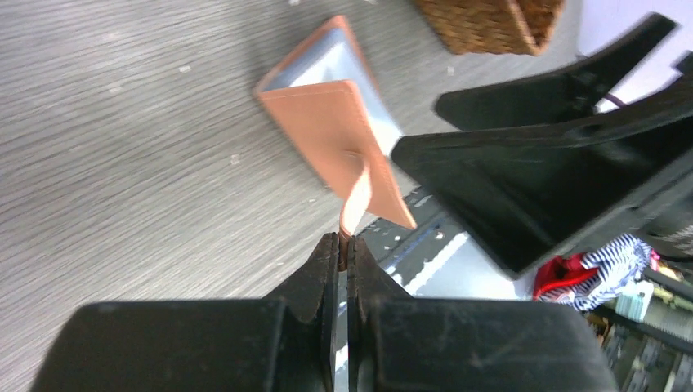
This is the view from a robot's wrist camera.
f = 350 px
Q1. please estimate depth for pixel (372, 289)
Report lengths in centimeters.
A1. It's about 8.6 cm away.

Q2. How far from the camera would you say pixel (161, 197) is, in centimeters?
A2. Depth: 19.3 cm.

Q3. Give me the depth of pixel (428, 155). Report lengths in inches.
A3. Estimated at 6.2 in.

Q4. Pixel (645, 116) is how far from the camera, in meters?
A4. Approximately 0.111 m.

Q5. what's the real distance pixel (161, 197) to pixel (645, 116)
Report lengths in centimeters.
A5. 21.5 cm or so.

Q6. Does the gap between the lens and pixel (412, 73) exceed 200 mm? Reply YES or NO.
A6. YES.

